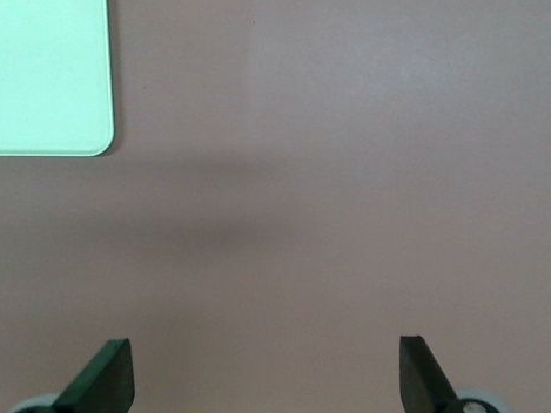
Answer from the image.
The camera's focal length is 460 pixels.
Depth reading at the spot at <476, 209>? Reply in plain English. The spot at <476, 209> is at a depth of 58.4 cm.
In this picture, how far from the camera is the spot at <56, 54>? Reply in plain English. The distance from the camera to the spot at <56, 54> is 57.7 cm.
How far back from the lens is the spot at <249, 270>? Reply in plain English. The picture puts the spot at <249, 270> at a depth of 62.4 cm.
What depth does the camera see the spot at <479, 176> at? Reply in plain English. The range from the camera to the spot at <479, 176> is 57.5 cm.
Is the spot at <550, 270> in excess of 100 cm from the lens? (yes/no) no
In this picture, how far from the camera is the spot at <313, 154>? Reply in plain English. Measured from the camera, the spot at <313, 154> is 58.4 cm away.
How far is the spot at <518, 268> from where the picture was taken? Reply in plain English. The depth at the spot at <518, 268> is 59.7 cm.
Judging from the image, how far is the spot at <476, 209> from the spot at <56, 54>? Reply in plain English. From the spot at <476, 209> to the spot at <56, 54> it is 57.6 cm.
